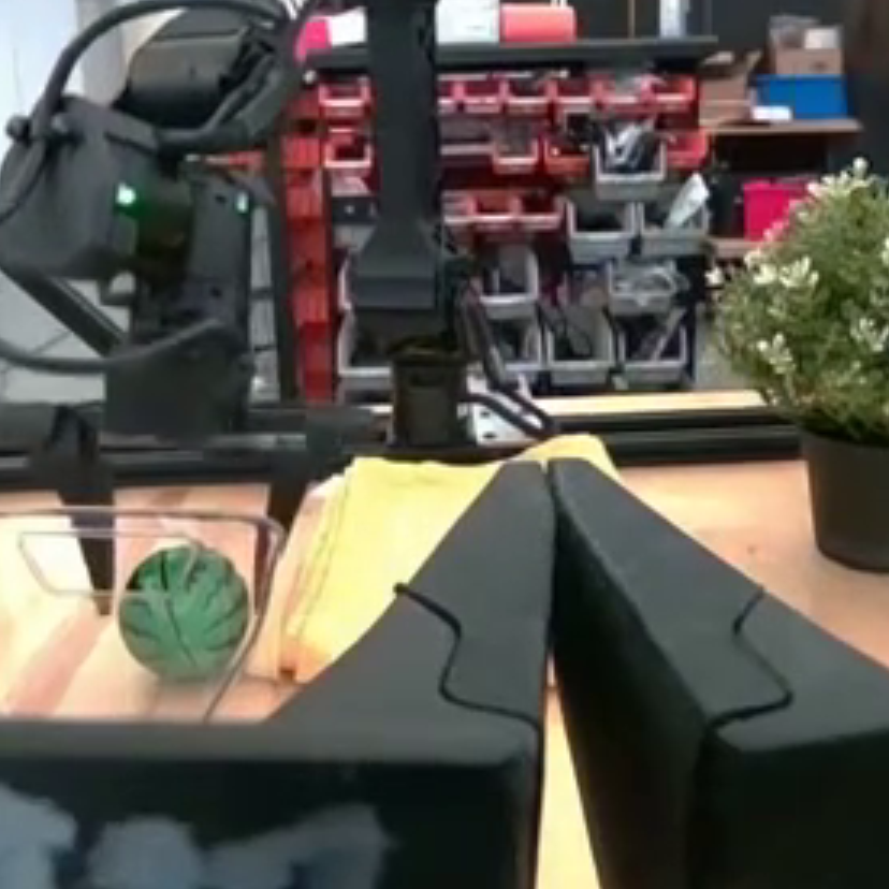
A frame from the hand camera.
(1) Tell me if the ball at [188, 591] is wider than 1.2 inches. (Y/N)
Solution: Y
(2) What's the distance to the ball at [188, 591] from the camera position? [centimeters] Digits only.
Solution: 48.0
